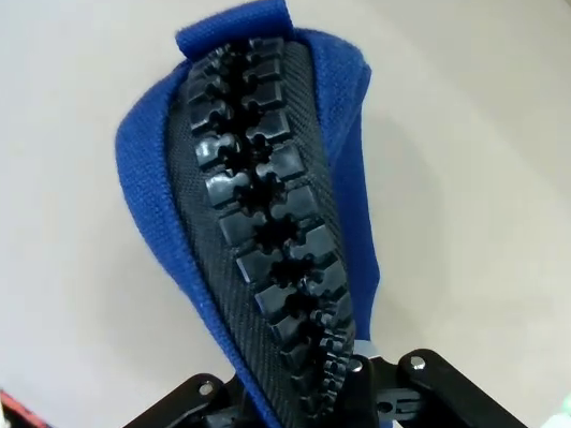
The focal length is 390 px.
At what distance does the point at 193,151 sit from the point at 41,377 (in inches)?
10.51

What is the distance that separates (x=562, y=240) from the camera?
21.5 centimetres

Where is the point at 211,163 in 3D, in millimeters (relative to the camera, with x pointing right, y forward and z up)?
(-14, 74, 10)

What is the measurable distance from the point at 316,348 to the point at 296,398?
0.046 ft

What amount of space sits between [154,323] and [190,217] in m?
0.17

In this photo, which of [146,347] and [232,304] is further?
[146,347]

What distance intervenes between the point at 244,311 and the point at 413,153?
0.497 feet

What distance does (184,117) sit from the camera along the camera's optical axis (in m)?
0.08

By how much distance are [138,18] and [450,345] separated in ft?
0.89

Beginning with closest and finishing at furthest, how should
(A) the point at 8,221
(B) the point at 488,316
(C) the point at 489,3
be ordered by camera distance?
1. (C) the point at 489,3
2. (A) the point at 8,221
3. (B) the point at 488,316

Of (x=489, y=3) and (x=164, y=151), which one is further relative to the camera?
(x=489, y=3)

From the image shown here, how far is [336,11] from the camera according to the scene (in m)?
0.18

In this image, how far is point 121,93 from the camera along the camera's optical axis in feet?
0.61

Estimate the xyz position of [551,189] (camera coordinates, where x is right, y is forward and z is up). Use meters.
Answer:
(0.167, 0.205, 0.016)

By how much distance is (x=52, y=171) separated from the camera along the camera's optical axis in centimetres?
19.5

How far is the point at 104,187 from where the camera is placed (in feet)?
0.65

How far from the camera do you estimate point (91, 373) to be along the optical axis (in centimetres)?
23.2

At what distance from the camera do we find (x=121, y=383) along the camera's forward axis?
234 mm

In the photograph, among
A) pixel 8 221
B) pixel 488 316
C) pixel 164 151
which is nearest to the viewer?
pixel 164 151

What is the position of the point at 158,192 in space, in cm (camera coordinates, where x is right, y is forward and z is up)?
(-2.5, 7.4, 0.4)

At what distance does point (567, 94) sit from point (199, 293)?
0.24 meters

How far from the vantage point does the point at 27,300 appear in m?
0.22

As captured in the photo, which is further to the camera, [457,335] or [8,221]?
[457,335]
